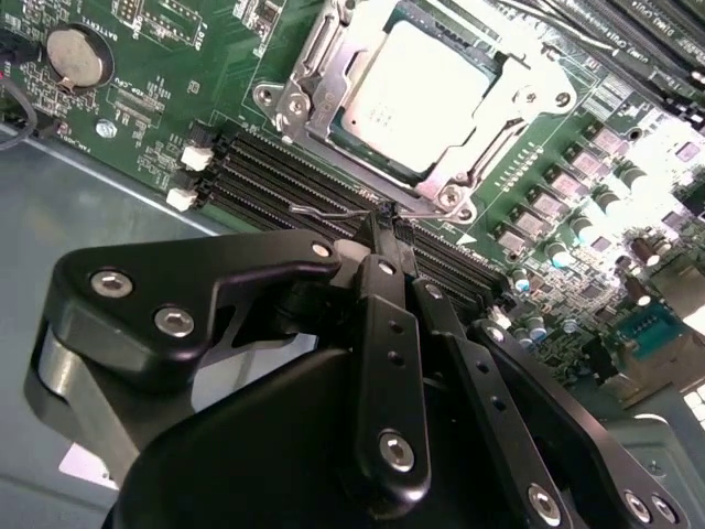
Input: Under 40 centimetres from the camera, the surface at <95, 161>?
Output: yes
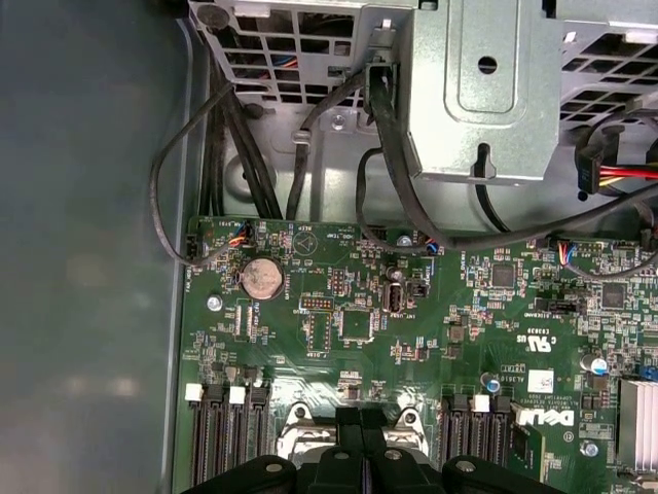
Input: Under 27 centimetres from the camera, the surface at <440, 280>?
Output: yes
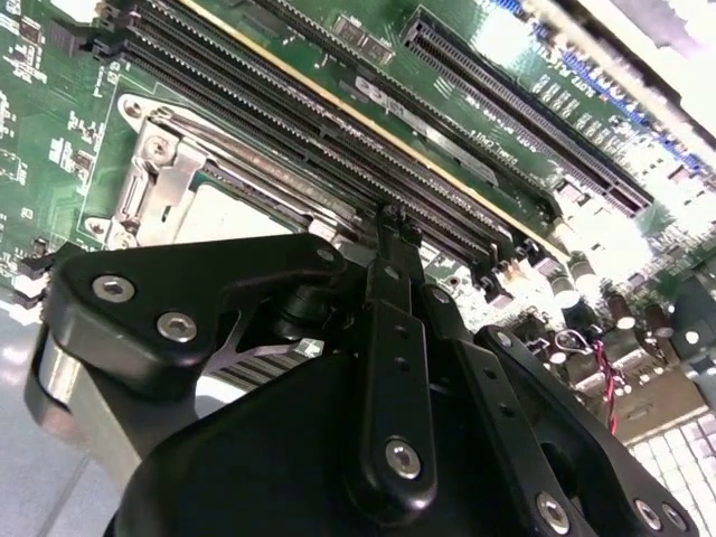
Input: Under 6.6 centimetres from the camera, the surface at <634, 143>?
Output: no
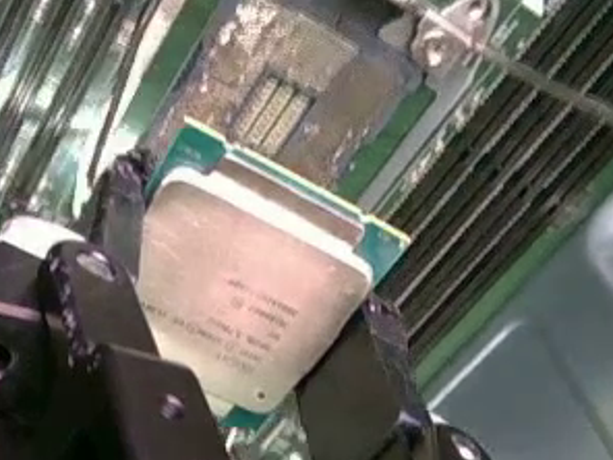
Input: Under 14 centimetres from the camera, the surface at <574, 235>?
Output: no
